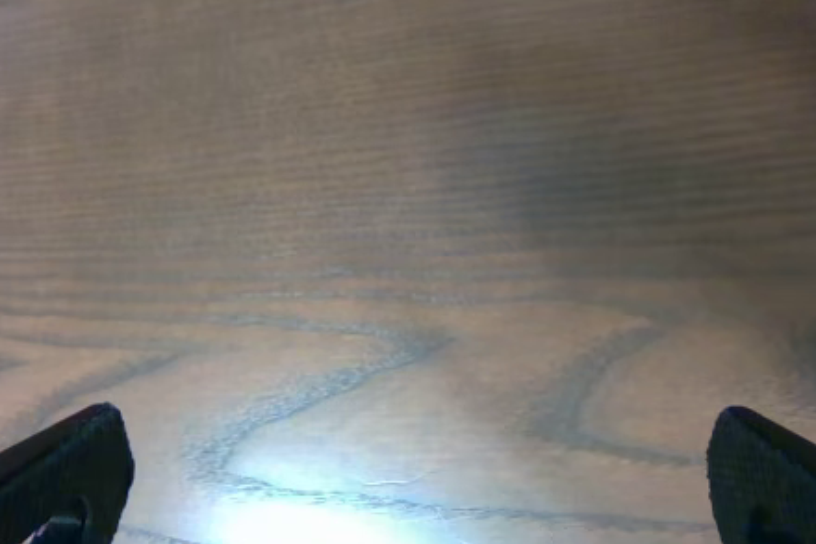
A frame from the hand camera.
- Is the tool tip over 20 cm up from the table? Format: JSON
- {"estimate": false}
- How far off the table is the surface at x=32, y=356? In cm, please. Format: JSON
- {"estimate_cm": 0.0}
